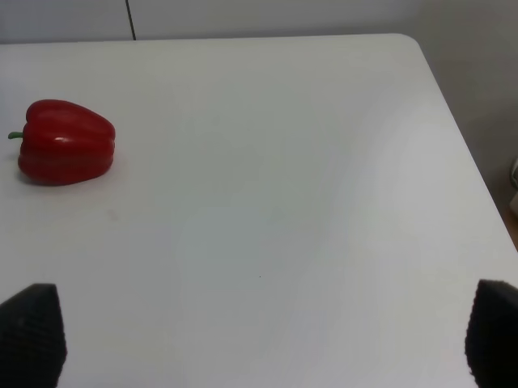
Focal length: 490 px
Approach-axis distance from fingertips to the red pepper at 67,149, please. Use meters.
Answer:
about 0.338 m
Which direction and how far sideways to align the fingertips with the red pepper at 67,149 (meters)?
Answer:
left 0.178 m
